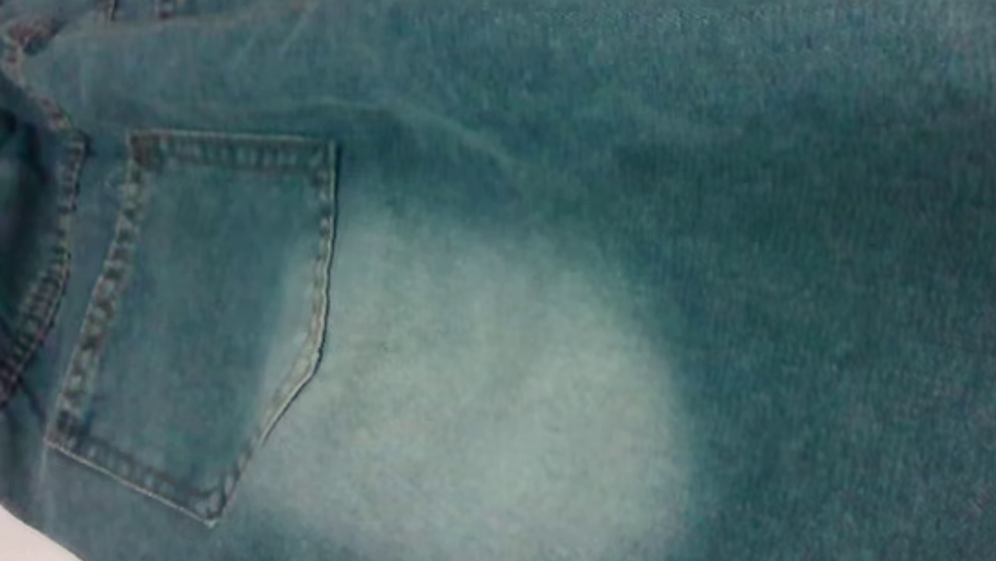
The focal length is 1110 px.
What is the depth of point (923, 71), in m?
0.211
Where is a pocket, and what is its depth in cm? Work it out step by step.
Pixel: (203, 298)
Edge pixels: (155, 497), (255, 138)
Size in the image = sqrt((255 - 155)^2 + (497 - 138)^2) = 373 px
True size: about 11.3 cm
Distance = focal length * true size / size in the image = 1110 * 11.3 / 373 = 33.6 cm
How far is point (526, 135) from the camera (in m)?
0.269
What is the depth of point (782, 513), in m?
0.226
